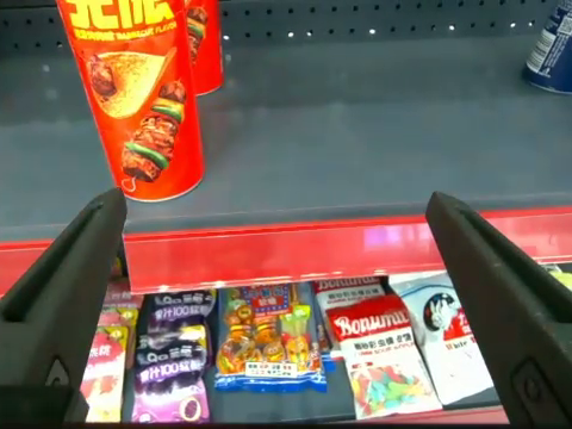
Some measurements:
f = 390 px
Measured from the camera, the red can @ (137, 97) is 0.212 metres away.
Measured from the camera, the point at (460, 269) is 0.112 metres away.
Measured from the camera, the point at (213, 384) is 0.565 metres away.
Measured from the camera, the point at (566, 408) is 0.074 metres away.
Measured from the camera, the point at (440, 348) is 0.616 metres away.
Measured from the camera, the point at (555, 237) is 0.278 metres away.
